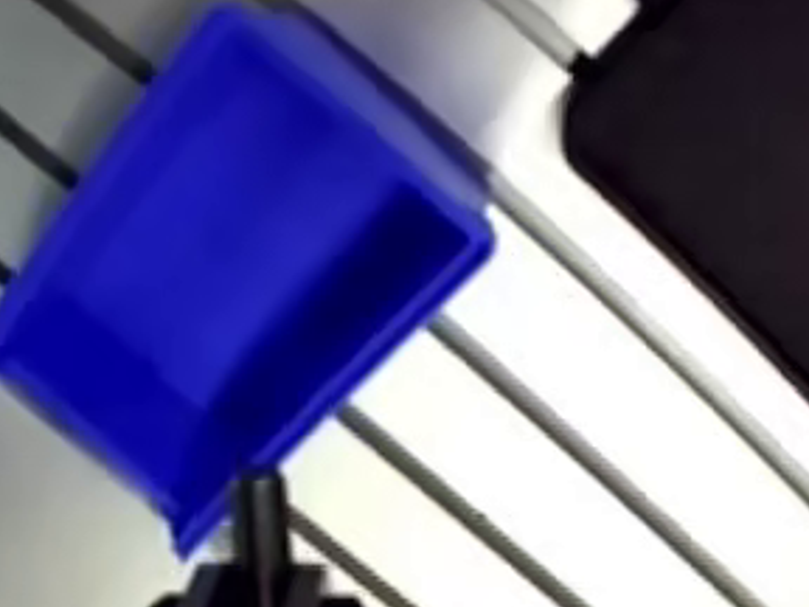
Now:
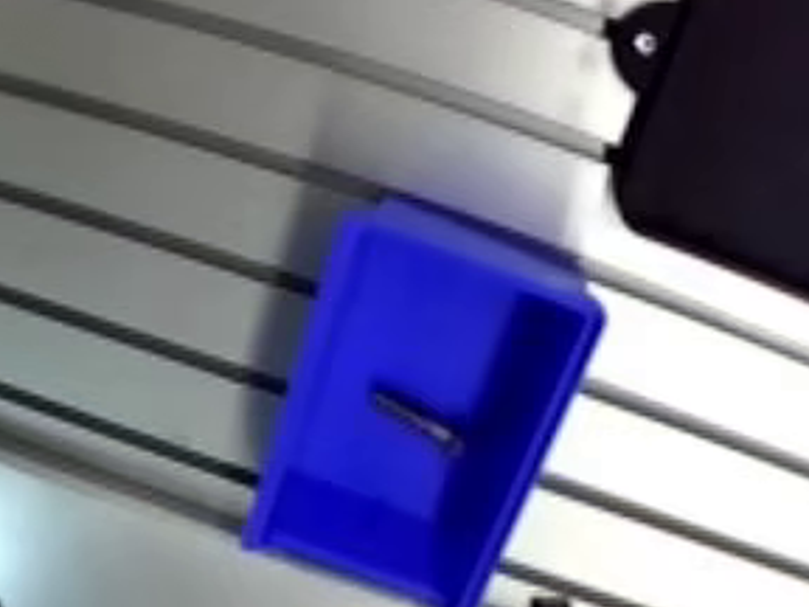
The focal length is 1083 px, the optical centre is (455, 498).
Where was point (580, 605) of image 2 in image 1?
[336, 572]
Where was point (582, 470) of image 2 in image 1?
[394, 420]
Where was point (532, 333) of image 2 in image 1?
[401, 234]
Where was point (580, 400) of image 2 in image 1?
[425, 337]
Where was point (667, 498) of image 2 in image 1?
[480, 490]
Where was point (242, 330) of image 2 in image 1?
[66, 107]
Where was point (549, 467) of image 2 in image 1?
[359, 403]
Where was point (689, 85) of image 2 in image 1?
[708, 22]
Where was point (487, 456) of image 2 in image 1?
[294, 362]
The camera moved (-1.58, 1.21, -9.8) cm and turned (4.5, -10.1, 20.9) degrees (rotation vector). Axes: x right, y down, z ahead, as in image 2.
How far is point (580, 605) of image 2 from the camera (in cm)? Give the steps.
Match in image 1: (336, 572)
Lens distortion: small
Without the rotation = (336, 572) rotated by (-4.5, 10.1, -20.9) degrees = (573, 660)
Parallax in y = 660 - 605 = 55 px
Pixels from centre = 660 - 498 = 162 px
Depth = (focal length * move down - pixels from centre * move ahead) / parallax = (1083 * 1.21 - 162 * (-9.8)) / 55 = (1310.43 - (-1587.6)) / 55 = 2898.03 / 55 = 52.7 cm
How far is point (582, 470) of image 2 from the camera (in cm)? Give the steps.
Match in image 1: (394, 420)
Lens distortion: small
Without the rotation = (394, 420) rotated by (-4.5, 10.1, -20.9) degrees = (573, 496)
Parallax in y = 496 - 470 = 26 px
Pixels from centre = 496 - 498 = -2 px
Depth = (focal length * move down - pixels from centre * move ahead) / parallax = (1083 * 1.21 - (-2) * (-9.8)) / 26 = (1310.43 - 19.6) / 26 = 1290.83 / 26 = 49.6 cm
